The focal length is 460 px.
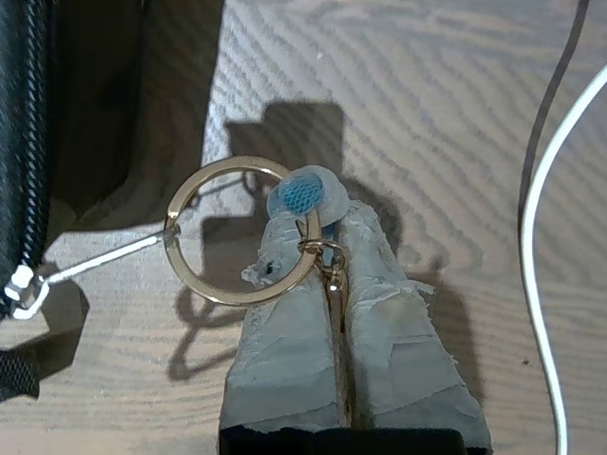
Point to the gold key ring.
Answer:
[241, 230]

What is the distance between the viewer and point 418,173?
27.4 centimetres

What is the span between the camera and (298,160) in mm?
260

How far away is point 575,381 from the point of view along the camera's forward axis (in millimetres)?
339

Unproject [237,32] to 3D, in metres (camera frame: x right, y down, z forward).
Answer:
(-0.034, -0.101, 0.238)

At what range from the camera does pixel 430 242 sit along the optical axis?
0.287 m

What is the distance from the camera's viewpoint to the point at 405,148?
10.57 inches

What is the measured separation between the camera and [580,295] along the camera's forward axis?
32.0 cm

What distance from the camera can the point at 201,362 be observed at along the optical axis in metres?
0.274

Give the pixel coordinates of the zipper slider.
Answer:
(22,287)

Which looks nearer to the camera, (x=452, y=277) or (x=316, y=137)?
(x=316, y=137)

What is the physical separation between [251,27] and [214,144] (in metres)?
0.063

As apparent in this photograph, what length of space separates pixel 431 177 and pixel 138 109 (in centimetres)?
17.0

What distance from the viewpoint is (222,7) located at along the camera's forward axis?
0.770ft

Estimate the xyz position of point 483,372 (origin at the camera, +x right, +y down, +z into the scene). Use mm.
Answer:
(126, 102, 320)

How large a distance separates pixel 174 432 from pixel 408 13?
282 mm

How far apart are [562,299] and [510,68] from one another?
16.1 cm

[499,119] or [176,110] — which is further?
[499,119]
